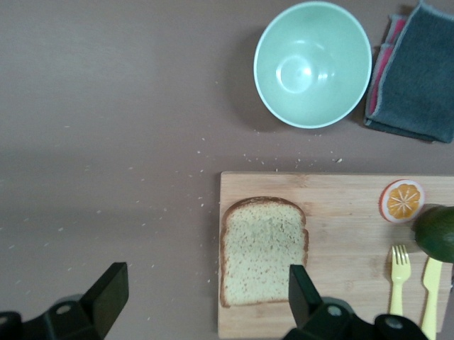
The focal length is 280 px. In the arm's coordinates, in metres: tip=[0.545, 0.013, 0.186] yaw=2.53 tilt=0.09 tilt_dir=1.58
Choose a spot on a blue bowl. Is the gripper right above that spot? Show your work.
Blue bowl: pixel (313, 59)
Spot straight below the gripper: (211, 190)
Error right in the picture ~ 0.118 m
Error up in the picture ~ 0.154 m
Picture right, in the arm's axes = (cos(yaw), sin(yaw)) = (cos(2.53), sin(2.53)) = (-0.819, 0.574)
Picture up, in the arm's axes = (-sin(yaw), cos(yaw)) = (-0.574, -0.819)
Move = error right * picture right + error up * picture up = 0.118 * (-0.819, 0.574) + 0.154 * (-0.574, -0.819) = (-0.185, -0.058) m
Goal = tip + move = (0.545, 0.013) + (-0.185, -0.058) = (0.360, -0.045) m
Distance to move = sqrt((-0.185)**2 + (-0.058)**2) = 0.194 m
Lined up (within 0.02 m)? 0.194 >= 0.02, so no
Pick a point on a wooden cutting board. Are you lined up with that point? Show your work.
Wooden cutting board: pixel (352, 239)
Spot straight below the gripper: (211, 190)
Error right in the picture ~ 0.183 m
Error up in the picture ~ -0.067 m
Picture right, in the arm's axes = (cos(yaw), sin(yaw)) = (cos(2.53), sin(2.53)) = (-0.819, 0.574)
Picture up, in the arm's axes = (-sin(yaw), cos(yaw)) = (-0.574, -0.819)
Move = error right * picture right + error up * picture up = 0.183 * (-0.819, 0.574) + (-0.067) * (-0.574, -0.819) = (-0.111, 0.160) m
Goal = tip + move = (0.545, 0.013) + (-0.111, 0.160) = (0.434, 0.173) m
Distance to move = sqrt((-0.111)**2 + 0.160**2) = 0.195 m
Lined up (within 0.02 m)? 0.195 >= 0.02, so no
